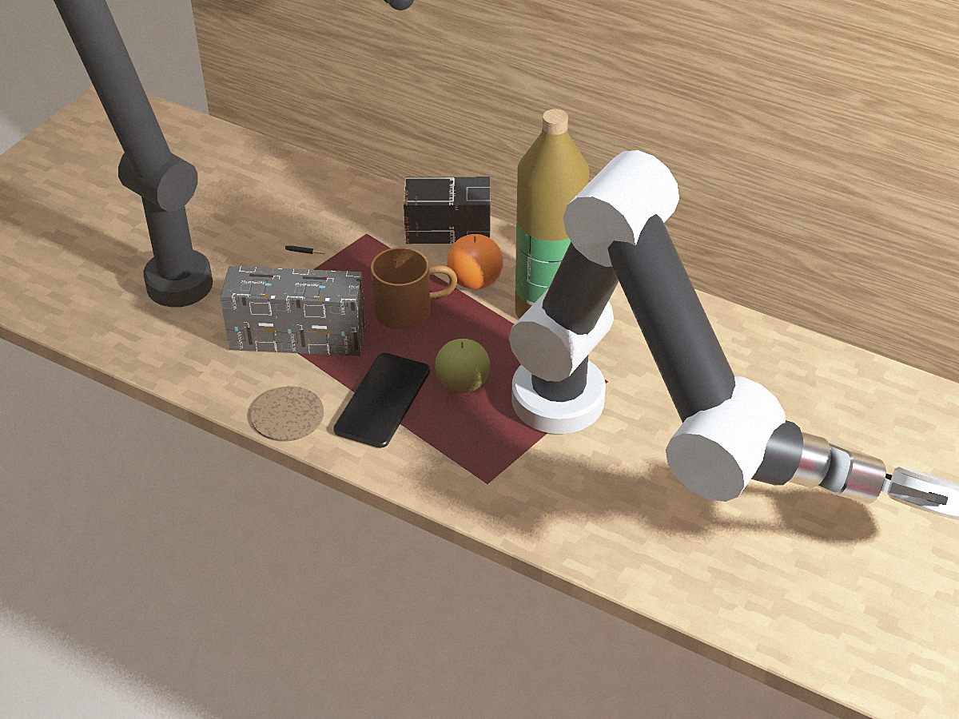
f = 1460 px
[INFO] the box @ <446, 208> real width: 0.1 m
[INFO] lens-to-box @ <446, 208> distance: 2.0 m
